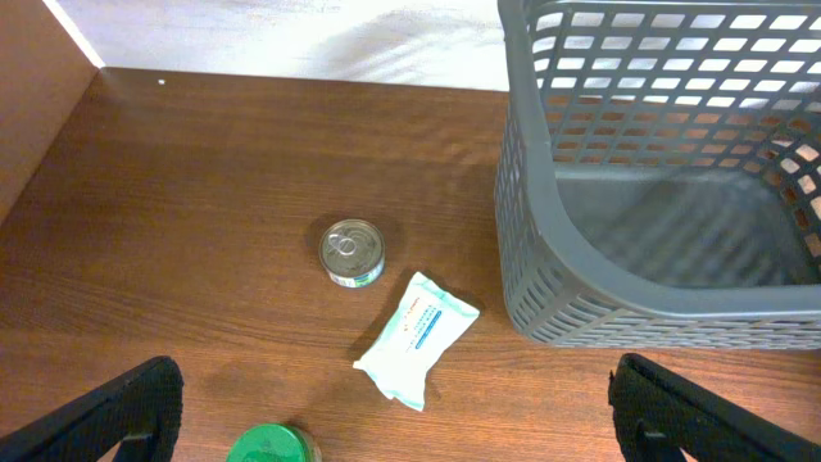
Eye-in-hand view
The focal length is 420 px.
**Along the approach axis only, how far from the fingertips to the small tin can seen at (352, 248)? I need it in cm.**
35.5cm

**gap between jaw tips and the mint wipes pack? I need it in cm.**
35.9cm

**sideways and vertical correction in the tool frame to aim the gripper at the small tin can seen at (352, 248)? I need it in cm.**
left 6.9cm, down 15.8cm

